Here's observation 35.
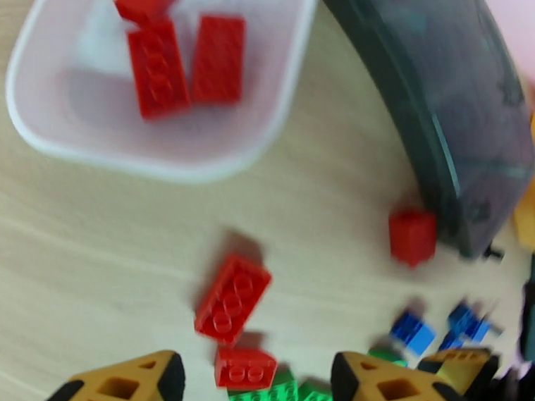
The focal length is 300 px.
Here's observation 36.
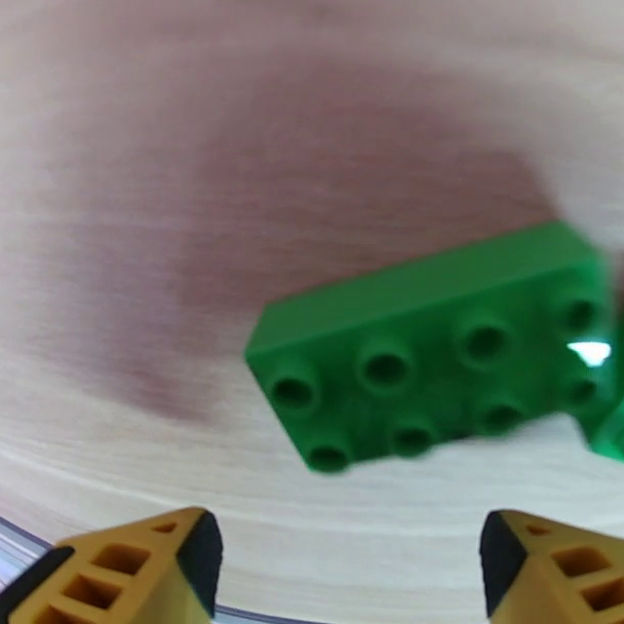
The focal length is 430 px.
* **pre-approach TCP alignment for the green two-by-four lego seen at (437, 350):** Right 1 centimetre and up 5 centimetres
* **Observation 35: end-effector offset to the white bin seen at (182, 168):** Left 4 centimetres, up 4 centimetres and forward 7 centimetres
